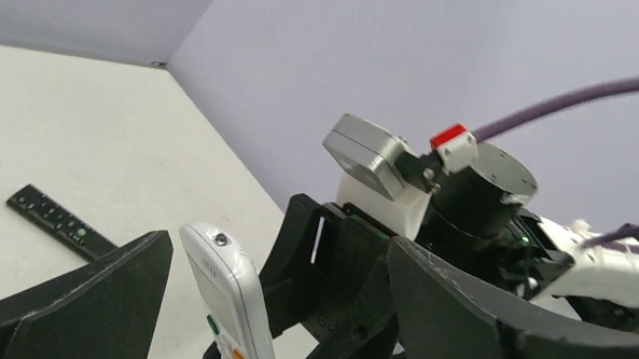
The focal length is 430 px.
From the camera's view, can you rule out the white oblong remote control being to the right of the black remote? no
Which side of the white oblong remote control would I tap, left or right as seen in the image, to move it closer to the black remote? right
